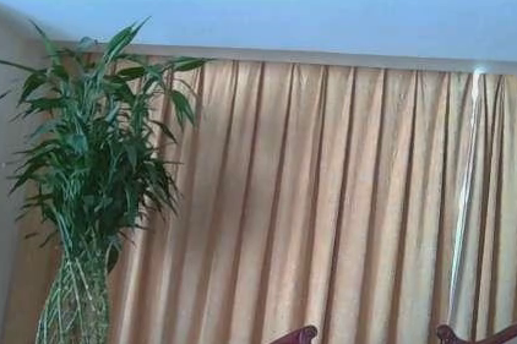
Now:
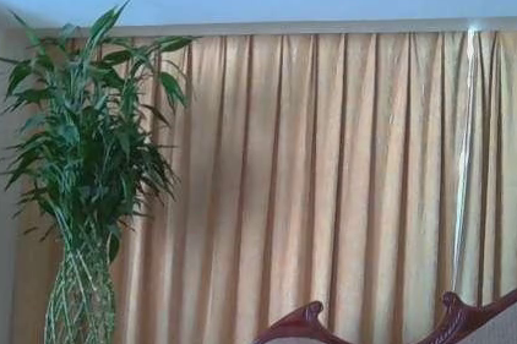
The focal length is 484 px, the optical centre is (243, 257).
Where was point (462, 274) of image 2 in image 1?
[457, 309]
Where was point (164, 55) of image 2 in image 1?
[177, 74]
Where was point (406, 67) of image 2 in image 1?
[412, 103]
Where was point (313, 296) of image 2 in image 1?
[307, 322]
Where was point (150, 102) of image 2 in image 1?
[159, 118]
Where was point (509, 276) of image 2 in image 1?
[503, 313]
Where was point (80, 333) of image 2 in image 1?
[71, 342]
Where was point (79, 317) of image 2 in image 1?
[72, 326]
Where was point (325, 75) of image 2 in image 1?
[332, 105]
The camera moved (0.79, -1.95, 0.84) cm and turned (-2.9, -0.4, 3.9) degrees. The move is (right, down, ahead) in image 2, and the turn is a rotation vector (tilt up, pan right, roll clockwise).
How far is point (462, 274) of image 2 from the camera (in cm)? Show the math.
Same point in image 1: (457, 309)
Lens distortion: small
Without the rotation = (457, 309) rotated by (2.9, 0.4, -3.9) degrees = (463, 270)
Parallax in y = 270 - 274 = -4 px, too small to triangulate
Depth by eye ≈ 247.4 cm
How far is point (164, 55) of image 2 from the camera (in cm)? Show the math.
Same point in image 1: (177, 74)
Lens distortion: small
Without the rotation = (177, 74) rotated by (2.9, 0.4, -3.9) degrees = (166, 51)
Parallax in y = 51 - 55 = -4 px, too small to triangulate
Depth by eye ≈ 278.4 cm
